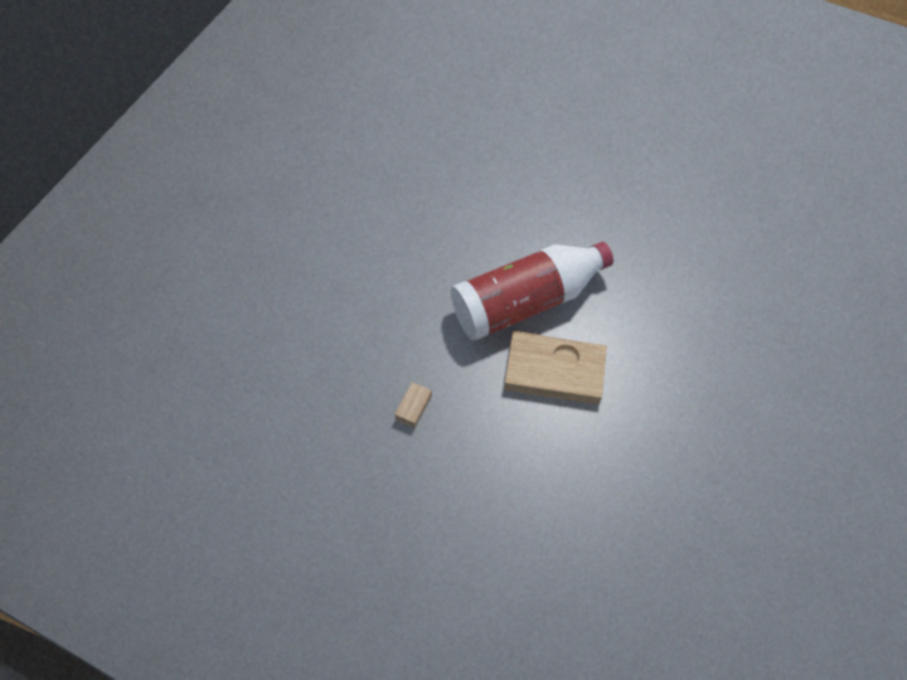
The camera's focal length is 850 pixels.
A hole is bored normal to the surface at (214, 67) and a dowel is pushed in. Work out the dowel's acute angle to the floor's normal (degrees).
about 0 deg
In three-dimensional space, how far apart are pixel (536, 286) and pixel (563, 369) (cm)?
about 9.3cm
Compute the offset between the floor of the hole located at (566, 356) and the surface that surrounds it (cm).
about 0.7cm
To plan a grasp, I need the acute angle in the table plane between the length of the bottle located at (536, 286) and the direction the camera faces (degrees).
about 63 deg
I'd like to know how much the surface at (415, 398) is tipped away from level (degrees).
about 0 deg
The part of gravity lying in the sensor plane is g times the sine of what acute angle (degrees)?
about 29 deg
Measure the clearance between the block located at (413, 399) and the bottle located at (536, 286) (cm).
about 7.4cm
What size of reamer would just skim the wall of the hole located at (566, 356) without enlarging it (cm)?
about 2.9cm
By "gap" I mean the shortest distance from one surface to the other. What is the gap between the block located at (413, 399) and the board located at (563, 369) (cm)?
about 7.7cm
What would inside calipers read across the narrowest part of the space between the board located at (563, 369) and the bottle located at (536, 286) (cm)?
about 0.7cm
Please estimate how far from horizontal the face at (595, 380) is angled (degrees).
about 0 deg
